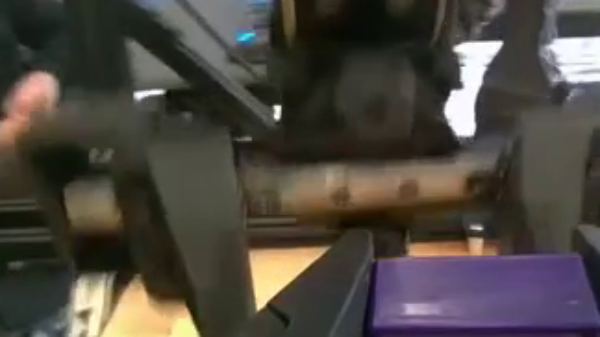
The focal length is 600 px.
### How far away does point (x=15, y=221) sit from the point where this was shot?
0.634 m

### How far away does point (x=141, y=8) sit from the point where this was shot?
0.494 m

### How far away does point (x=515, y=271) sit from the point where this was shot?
0.086 m

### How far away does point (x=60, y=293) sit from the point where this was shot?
1.136 m

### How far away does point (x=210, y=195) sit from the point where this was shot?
0.154 m

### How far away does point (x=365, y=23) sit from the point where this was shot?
0.173 m

